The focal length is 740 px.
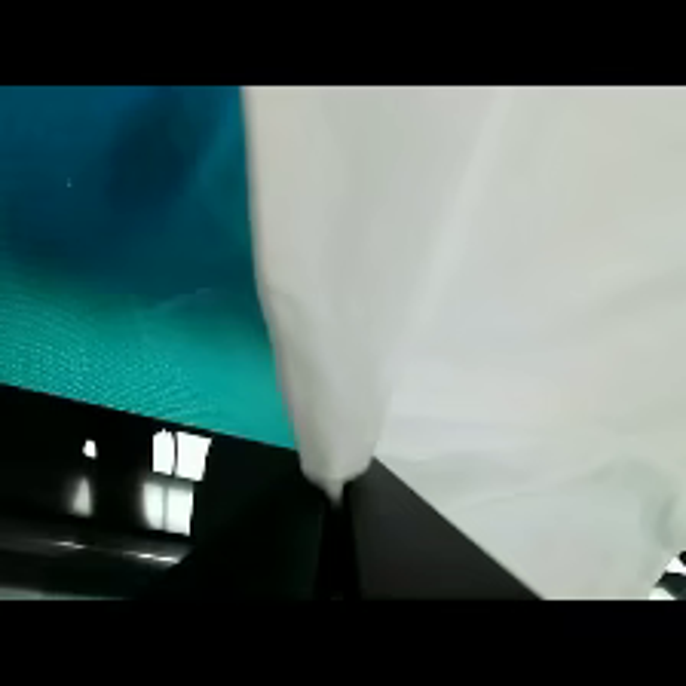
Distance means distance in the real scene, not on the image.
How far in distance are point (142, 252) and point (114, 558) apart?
0.100 meters

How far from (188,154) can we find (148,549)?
0.121 meters

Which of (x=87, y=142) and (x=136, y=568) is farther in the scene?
(x=136, y=568)

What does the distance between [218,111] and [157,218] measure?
2.9 centimetres

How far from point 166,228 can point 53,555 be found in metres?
0.108

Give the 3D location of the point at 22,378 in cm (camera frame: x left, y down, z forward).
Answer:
(7.4, 0.6, 18.3)

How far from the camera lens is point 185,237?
176mm

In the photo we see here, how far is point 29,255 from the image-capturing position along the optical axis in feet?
0.557

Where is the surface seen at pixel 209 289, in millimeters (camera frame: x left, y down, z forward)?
(28, -16, 184)

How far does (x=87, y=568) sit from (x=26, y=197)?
11.5 cm

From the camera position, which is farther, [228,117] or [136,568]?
[136,568]

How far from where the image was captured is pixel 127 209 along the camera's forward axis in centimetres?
17.0

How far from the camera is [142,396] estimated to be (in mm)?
193

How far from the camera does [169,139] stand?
164 millimetres

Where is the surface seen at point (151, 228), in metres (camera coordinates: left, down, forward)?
(0.040, -0.030, 0.173)

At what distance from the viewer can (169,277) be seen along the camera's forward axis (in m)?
0.181

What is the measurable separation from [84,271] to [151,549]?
0.093 m

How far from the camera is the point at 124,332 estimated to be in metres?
0.185

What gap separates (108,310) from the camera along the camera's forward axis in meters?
0.181

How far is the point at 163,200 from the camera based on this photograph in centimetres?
17.0
